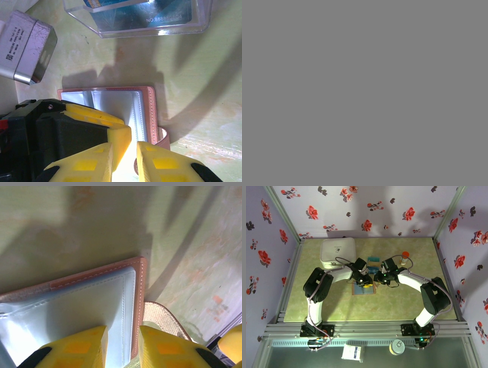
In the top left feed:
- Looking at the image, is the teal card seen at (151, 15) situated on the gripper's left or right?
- right
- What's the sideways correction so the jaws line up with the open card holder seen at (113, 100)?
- 0.4in left
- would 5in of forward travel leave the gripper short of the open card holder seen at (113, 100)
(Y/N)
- N
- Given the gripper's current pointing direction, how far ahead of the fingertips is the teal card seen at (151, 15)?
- around 2.2in
